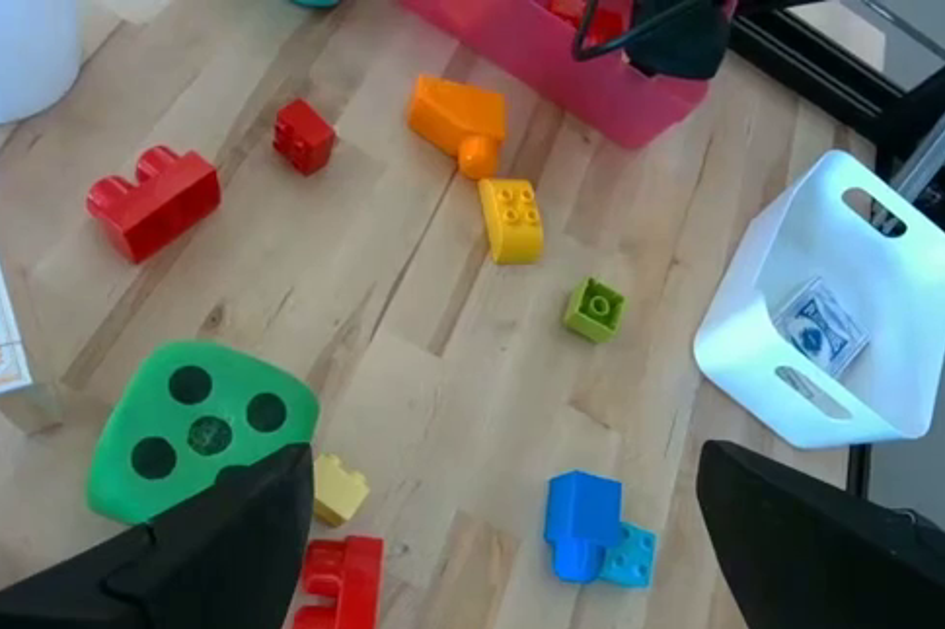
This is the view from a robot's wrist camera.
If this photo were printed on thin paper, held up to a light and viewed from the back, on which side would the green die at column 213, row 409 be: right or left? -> right
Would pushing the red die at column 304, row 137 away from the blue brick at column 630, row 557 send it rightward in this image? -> no
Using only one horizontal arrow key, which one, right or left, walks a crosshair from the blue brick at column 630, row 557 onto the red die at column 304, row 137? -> left
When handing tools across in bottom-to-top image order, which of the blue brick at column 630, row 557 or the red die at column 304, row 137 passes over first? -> the blue brick
